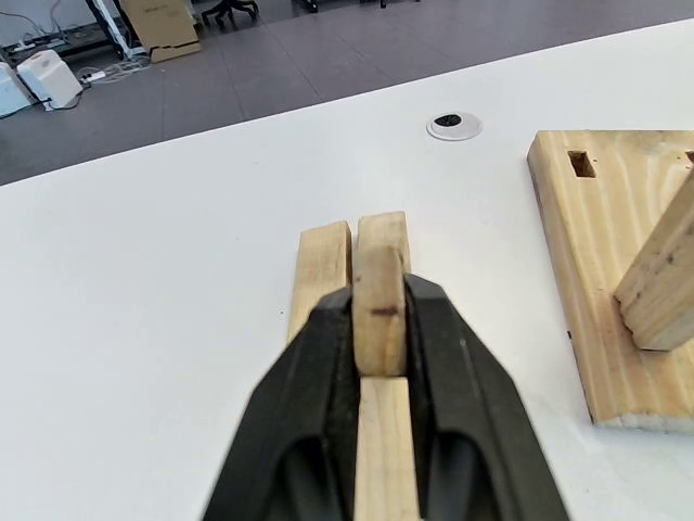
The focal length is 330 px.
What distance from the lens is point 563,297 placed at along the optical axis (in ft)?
0.62

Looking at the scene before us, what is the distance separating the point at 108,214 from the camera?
279mm

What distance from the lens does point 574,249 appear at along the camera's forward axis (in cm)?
18.7

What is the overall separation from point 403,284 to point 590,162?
21.5 cm

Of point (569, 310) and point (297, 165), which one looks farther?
point (297, 165)

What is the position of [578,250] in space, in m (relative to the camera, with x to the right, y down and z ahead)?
(0.119, -0.015, 0.185)

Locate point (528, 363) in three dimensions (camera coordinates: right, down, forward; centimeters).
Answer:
(8.5, 4.5, 17.3)

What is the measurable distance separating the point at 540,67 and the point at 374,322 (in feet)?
1.40

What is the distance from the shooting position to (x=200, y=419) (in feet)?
0.57

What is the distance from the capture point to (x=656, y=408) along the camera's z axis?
13.6cm

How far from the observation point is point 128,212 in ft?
0.91

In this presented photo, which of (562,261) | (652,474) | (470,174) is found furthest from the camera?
(470,174)

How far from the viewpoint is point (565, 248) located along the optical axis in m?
0.20

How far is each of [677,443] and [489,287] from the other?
11.1cm

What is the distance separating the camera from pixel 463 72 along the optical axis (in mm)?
375

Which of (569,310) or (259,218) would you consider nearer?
(569,310)

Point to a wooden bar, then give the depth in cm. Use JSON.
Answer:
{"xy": [380, 315], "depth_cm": 7.4}

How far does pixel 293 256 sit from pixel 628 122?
12.68 inches
